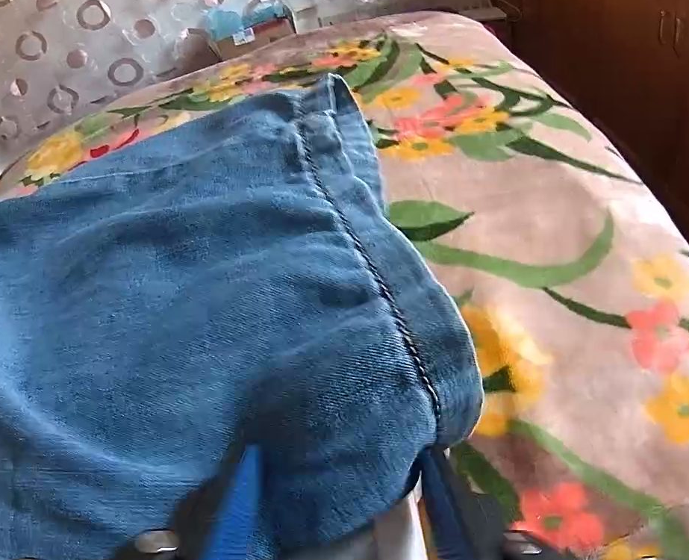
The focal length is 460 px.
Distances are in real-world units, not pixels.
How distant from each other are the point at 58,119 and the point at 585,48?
220.4cm

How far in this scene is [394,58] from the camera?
1041 millimetres

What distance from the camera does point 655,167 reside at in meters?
1.119

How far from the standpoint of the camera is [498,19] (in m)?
1.667

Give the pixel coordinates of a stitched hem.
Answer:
(380, 271)

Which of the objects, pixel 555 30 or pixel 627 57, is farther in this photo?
pixel 555 30

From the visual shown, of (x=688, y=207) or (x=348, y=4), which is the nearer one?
(x=688, y=207)

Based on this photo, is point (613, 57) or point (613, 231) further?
point (613, 57)

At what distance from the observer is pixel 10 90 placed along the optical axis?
5.577 feet

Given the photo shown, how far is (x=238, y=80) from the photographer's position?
1164mm

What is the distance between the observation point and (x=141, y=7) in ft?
5.393

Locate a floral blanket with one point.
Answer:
(589, 308)

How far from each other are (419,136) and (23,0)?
1.920m

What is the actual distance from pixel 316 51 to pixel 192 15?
92.9 centimetres

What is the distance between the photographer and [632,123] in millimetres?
1167

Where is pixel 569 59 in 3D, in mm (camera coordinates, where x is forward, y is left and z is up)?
(1386, -768, 788)

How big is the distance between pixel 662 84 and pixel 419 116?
0.755 meters

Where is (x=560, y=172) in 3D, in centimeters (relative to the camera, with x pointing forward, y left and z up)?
(63.9, -31.6, 16.7)

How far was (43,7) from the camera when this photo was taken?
1.491 metres
